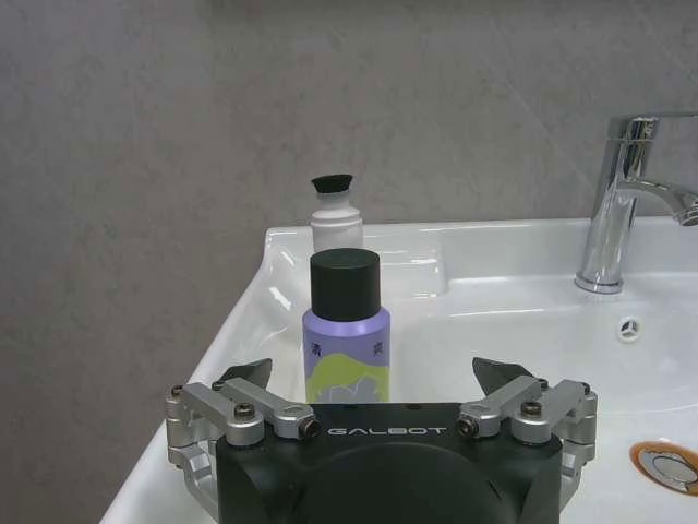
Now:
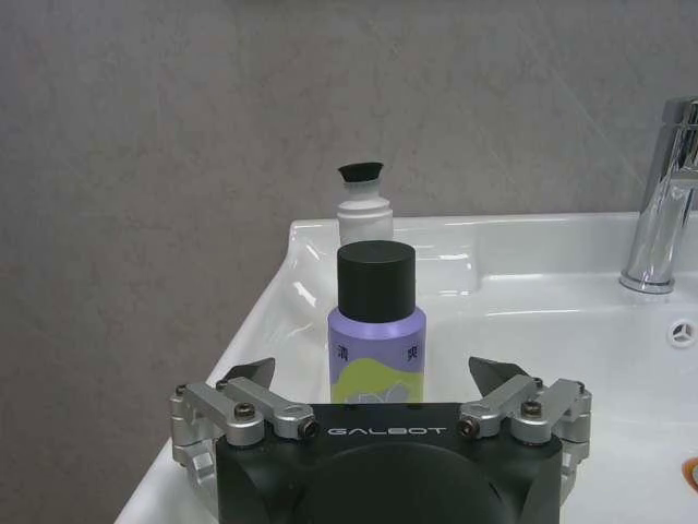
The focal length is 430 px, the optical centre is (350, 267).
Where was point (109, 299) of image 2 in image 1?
[85, 307]
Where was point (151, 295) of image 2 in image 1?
[127, 302]
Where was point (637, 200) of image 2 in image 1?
[589, 207]
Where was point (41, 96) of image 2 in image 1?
[15, 105]
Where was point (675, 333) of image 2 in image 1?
[623, 329]
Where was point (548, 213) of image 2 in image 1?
[509, 219]
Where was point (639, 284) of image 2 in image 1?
[592, 285]
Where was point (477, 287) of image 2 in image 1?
[445, 290]
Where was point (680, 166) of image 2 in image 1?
[624, 176]
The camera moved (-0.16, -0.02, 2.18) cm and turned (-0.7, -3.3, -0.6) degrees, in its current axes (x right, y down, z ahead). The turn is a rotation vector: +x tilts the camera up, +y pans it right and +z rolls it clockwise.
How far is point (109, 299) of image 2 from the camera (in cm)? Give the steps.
Match in image 1: (85, 307)
Lens distortion: small
Without the rotation = (85, 307) rotated by (0.7, 3.3, 0.6) degrees = (118, 298)
Parallax in x = 118 - 109 = 9 px, too small to triangulate
Estimated depth: about 56.5 cm
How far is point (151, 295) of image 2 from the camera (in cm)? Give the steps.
Match in image 1: (127, 302)
Lens distortion: small
Without the rotation = (127, 302) rotated by (0.7, 3.3, 0.6) degrees = (157, 294)
Parallax in x = 157 - 151 = 6 px, too small to triangulate
Estimated depth: about 56.1 cm
